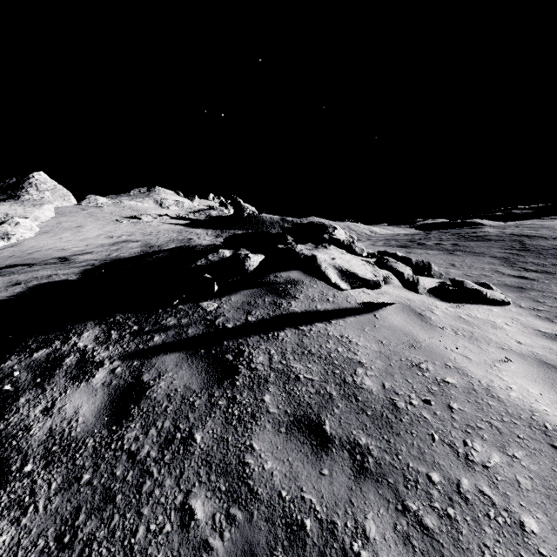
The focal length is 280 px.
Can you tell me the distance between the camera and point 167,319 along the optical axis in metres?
4.51

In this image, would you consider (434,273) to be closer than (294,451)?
No

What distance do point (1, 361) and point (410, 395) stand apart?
4.74 metres

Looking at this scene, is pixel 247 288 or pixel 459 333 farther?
pixel 247 288

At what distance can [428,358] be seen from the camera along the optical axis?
3311 millimetres

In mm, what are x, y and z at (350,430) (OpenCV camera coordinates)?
(645, 1363, 2500)

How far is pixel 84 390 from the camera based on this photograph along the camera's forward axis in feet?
10.2

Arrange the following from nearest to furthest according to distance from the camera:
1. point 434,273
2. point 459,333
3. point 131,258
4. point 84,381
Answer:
point 84,381, point 459,333, point 434,273, point 131,258

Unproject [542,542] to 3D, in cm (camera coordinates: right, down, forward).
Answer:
(163, 163, 172)

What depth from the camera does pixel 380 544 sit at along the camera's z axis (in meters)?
1.76

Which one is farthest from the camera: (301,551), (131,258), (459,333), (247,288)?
(131,258)

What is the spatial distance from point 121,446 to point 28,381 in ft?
5.22

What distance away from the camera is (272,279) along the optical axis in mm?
5895

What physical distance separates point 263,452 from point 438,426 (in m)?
1.56

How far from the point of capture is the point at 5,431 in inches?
102

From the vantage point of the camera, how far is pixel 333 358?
11.1ft

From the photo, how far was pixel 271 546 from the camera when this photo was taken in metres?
1.79

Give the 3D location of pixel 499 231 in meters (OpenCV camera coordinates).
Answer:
(13.57, -2.86, 17.12)

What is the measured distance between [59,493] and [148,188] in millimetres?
67949

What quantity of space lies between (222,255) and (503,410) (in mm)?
4640

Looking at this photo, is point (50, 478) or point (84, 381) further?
point (84, 381)

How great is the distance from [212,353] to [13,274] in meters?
9.75

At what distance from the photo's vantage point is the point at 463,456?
2.22 m
